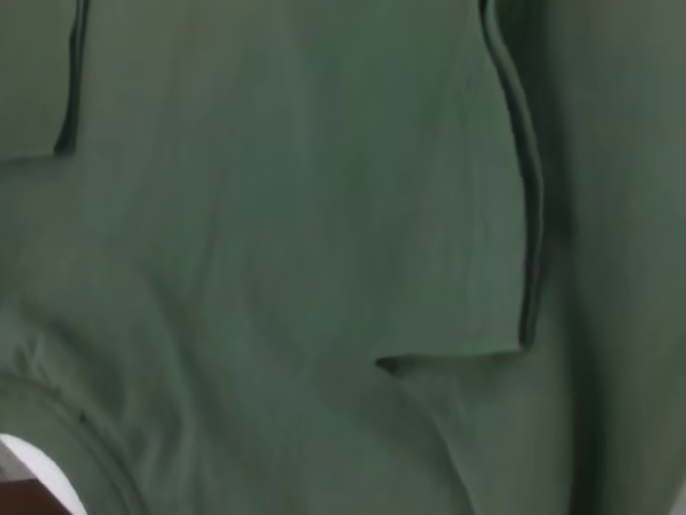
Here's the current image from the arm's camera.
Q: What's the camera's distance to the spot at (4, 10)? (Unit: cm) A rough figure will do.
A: 42
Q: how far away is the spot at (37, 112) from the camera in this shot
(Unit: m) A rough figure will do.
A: 0.40
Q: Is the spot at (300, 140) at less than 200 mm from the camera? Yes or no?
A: no
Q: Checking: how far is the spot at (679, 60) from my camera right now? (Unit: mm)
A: 222
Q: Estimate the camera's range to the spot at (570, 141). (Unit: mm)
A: 239
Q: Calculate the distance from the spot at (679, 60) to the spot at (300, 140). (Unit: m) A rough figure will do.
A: 0.13
